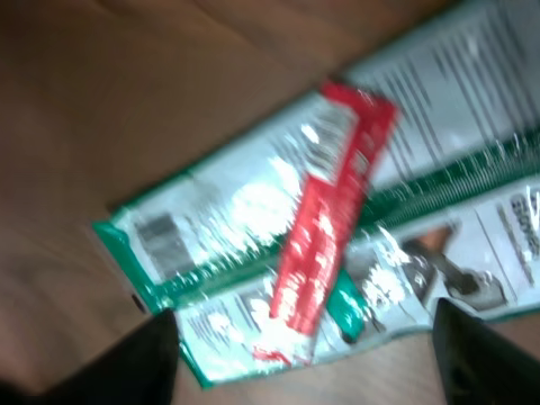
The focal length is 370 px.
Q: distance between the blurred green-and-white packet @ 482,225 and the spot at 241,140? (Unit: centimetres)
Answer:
~12.0 cm
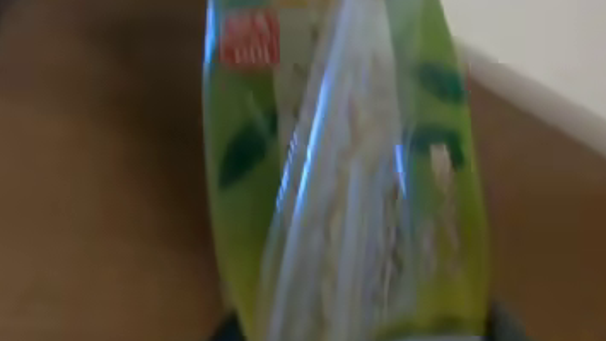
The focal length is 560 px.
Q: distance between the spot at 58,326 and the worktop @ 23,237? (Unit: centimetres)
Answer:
~4.8 cm
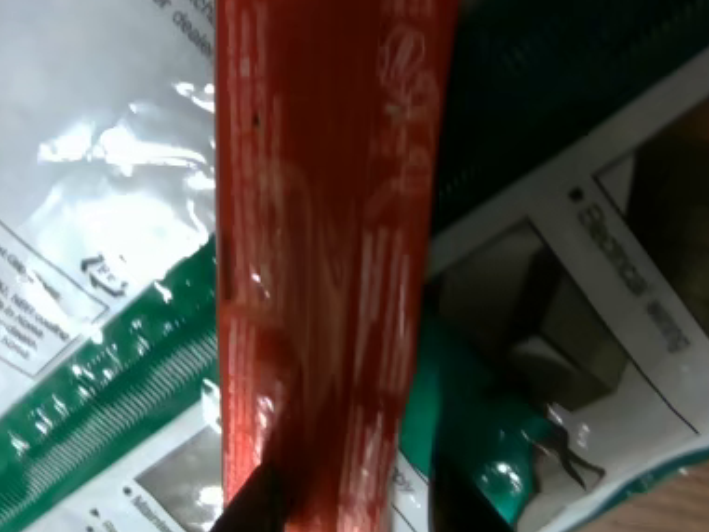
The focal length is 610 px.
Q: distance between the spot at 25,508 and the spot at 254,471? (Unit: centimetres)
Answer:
~6.6 cm
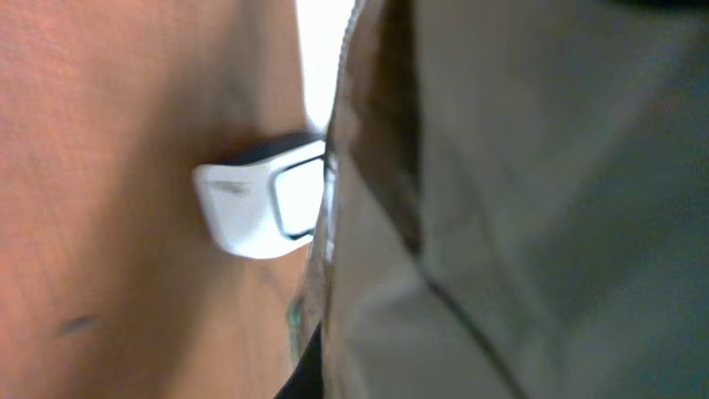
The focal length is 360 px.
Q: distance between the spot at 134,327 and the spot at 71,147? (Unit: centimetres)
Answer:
~14.6 cm
